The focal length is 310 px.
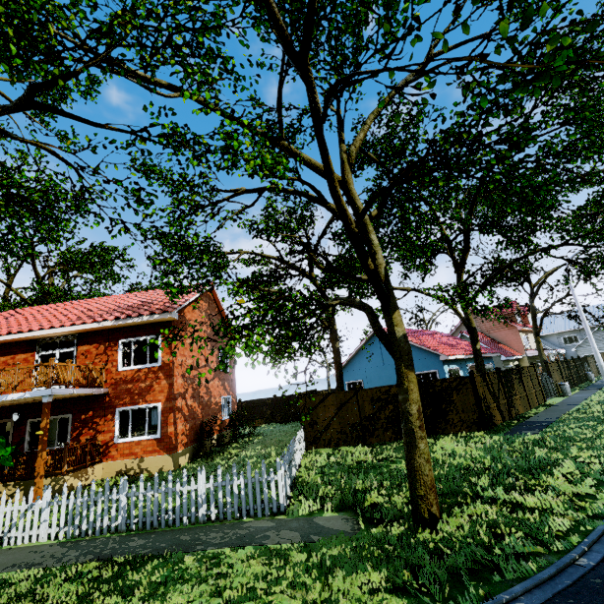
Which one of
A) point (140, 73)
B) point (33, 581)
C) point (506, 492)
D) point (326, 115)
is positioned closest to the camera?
point (326, 115)

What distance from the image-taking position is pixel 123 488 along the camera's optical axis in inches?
316

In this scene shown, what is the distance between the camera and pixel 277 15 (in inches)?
161

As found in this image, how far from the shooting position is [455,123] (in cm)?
592

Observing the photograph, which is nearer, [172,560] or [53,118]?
[172,560]

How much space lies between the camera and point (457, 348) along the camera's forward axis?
83.4ft

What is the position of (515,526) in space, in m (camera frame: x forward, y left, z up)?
(5.74, -3.88, -4.08)

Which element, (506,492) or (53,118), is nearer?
(506,492)

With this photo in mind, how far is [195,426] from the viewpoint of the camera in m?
15.8

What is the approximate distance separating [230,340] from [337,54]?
8.45 metres

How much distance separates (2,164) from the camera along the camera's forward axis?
1063 centimetres

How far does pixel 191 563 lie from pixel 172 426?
844cm

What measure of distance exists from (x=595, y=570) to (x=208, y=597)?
5604 millimetres

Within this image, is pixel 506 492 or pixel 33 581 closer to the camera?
pixel 33 581

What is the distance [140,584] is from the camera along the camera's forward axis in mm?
5314

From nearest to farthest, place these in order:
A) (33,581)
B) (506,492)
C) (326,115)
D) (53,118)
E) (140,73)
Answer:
(326,115)
(33,581)
(506,492)
(140,73)
(53,118)

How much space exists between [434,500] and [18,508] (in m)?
10.0

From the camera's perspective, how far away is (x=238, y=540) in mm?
6515

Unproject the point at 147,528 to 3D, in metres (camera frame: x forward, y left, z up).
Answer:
(7.74, 3.75, -5.48)

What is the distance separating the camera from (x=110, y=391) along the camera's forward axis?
14.1 meters

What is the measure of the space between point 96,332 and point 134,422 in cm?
1163

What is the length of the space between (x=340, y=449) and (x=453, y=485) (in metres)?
6.82

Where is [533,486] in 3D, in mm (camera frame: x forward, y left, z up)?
(7318, -5373, -4278)
